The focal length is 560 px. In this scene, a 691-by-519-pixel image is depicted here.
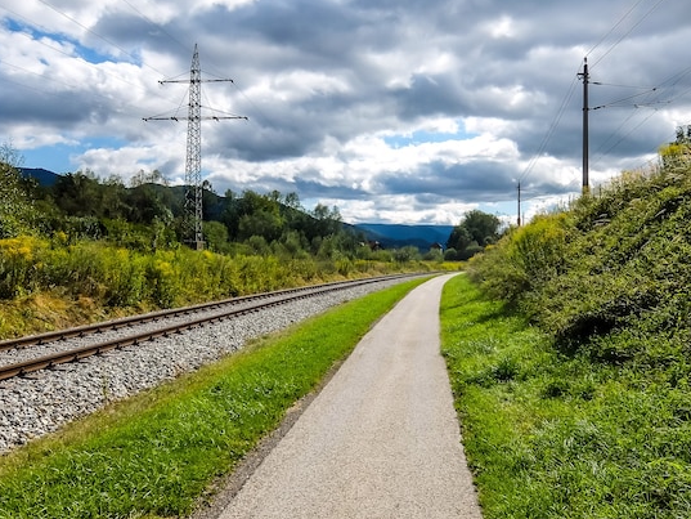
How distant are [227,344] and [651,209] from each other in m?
12.0

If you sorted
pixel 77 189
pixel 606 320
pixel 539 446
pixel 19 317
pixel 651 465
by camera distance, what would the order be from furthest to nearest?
pixel 77 189 → pixel 19 317 → pixel 606 320 → pixel 539 446 → pixel 651 465

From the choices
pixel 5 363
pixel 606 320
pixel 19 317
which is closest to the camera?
pixel 606 320

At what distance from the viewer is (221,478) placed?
6383mm

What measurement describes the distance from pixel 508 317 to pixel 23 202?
66.3ft

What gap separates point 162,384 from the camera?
38.8 feet

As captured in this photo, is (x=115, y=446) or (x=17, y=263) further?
(x=17, y=263)

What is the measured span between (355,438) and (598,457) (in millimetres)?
3099

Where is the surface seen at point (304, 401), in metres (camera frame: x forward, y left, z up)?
(9.91, 0.73, -2.53)

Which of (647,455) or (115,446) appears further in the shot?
(115,446)

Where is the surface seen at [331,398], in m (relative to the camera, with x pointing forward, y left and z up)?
(9.87, 0.25, -2.47)

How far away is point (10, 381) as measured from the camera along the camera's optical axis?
34.6 feet

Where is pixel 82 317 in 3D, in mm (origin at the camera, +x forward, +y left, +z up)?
(20163, 9452, -2090)

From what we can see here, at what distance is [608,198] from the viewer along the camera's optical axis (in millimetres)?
17843

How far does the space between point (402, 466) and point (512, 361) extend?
524 centimetres

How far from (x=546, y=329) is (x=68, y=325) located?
15.4m

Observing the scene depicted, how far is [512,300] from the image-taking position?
19.6 m

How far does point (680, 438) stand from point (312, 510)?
373 centimetres

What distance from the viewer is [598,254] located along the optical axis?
14.0 meters

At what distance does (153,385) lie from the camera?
11745 mm

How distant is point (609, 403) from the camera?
7159mm

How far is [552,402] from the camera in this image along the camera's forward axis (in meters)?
8.25
